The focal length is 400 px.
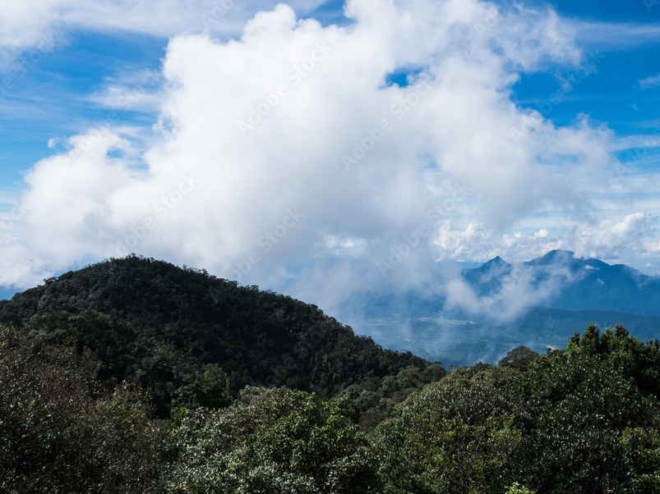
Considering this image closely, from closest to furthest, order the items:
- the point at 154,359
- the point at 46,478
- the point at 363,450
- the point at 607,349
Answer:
the point at 46,478, the point at 363,450, the point at 607,349, the point at 154,359

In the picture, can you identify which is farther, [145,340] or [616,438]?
[145,340]

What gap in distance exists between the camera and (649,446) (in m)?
17.5

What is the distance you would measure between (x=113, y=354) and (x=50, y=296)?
31902mm

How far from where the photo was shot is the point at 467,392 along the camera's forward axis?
20.0 metres

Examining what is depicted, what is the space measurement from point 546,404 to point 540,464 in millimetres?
7524

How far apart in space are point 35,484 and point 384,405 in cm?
4923

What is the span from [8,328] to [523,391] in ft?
96.9

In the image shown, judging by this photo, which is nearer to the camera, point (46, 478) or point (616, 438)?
point (46, 478)

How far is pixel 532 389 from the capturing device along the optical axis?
22.8 metres

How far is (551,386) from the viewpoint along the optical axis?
22.1m

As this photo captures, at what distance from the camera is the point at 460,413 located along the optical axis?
18.4 metres

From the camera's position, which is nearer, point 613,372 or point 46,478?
point 46,478

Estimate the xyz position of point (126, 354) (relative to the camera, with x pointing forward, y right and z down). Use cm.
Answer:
(5924, -2993, 1606)

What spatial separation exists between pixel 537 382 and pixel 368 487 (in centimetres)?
1352

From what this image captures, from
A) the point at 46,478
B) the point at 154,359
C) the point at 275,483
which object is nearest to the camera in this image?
the point at 46,478

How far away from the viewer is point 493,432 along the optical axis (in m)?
15.6

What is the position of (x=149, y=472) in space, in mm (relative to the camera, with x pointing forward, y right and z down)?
(14498, -6560, 8219)

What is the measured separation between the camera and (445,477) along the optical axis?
573 inches

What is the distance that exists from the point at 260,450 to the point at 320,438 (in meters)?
2.35

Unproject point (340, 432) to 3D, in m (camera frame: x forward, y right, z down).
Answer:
(16.54, 0.45, 7.75)

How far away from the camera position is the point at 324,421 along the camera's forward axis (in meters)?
17.4

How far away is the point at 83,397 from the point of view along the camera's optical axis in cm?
1601
